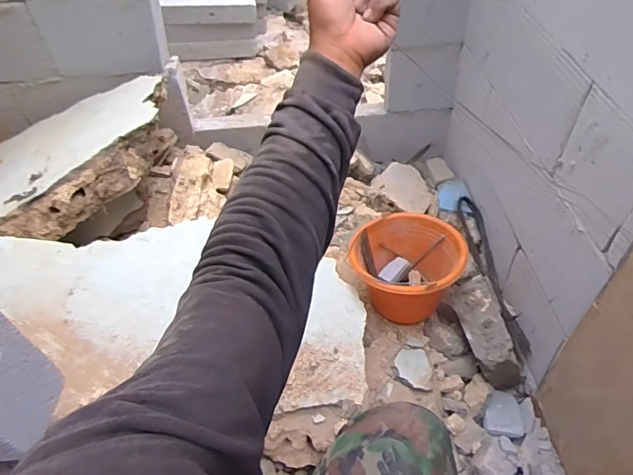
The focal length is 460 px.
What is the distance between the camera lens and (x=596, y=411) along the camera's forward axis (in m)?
0.776

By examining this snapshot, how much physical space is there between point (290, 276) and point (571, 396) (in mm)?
708

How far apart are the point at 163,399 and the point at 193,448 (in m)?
0.034

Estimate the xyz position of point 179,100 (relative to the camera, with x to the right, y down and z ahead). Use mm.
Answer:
(-407, -407, 1390)

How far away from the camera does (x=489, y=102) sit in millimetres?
1166

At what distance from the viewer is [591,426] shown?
2.608ft

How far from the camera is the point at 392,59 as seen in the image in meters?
1.377

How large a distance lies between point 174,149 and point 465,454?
1.148 meters

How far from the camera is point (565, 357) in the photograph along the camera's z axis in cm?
85.3

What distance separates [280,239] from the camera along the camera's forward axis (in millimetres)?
420

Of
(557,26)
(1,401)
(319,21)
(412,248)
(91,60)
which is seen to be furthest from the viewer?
(91,60)

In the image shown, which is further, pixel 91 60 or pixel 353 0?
pixel 91 60

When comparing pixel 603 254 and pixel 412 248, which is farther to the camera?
pixel 412 248

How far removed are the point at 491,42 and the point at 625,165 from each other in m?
0.577

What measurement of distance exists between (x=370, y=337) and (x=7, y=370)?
829 mm

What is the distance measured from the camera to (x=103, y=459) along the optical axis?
0.737 feet

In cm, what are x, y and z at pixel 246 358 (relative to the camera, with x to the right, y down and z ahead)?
(-5.1, 8.9, 33.7)

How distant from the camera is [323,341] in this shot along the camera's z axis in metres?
0.948

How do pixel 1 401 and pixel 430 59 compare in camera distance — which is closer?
pixel 1 401

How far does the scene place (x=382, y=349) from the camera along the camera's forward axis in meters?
1.060

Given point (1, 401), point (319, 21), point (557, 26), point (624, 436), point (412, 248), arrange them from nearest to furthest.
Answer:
point (1, 401) → point (319, 21) → point (624, 436) → point (557, 26) → point (412, 248)

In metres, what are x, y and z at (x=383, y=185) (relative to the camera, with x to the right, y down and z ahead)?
(0.193, -0.147, 1.320)

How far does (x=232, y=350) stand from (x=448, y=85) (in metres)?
1.295
